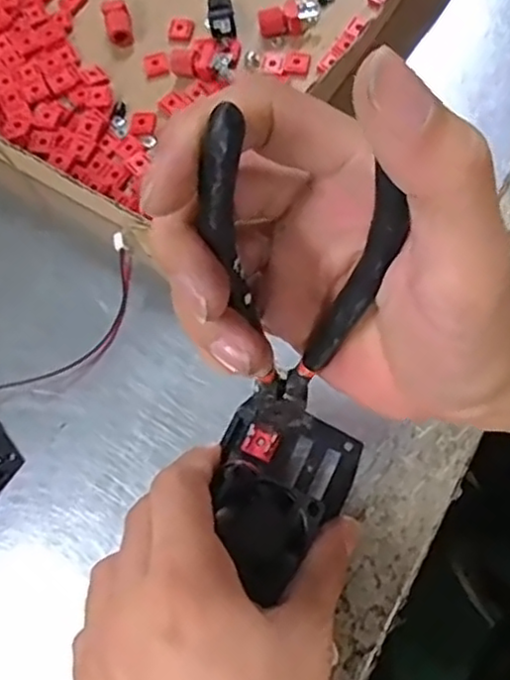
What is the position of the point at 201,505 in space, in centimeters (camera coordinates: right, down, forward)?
(-1.8, 5.7, 23.4)

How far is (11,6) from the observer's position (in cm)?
41.0

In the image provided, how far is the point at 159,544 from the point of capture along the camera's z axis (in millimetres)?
223

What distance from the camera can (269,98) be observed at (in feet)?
0.556

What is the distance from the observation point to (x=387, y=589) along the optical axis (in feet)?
0.925

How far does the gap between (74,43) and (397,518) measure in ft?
1.047

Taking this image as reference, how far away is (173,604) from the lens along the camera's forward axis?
0.205 metres

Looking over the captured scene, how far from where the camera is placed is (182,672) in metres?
0.195

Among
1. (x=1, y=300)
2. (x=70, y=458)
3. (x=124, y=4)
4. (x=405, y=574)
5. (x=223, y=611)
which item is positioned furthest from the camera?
(x=124, y=4)

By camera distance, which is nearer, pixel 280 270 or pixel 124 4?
pixel 280 270

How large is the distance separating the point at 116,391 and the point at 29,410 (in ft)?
0.142

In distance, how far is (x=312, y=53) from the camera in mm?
375

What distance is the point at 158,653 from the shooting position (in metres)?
0.199

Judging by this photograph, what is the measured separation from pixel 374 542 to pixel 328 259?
142mm

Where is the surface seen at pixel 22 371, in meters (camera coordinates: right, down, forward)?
(-0.113, 0.015, 0.339)

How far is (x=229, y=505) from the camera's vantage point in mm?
266

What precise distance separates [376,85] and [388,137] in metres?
0.011

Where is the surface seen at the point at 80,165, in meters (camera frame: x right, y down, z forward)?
(-0.091, -0.092, 0.364)

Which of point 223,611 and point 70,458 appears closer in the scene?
point 223,611

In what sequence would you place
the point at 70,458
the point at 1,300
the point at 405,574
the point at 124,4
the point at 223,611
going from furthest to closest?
the point at 124,4
the point at 1,300
the point at 70,458
the point at 405,574
the point at 223,611

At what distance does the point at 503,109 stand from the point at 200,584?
11.34 inches

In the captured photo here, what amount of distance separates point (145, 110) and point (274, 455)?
20.8 centimetres

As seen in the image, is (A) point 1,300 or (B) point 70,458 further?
(A) point 1,300
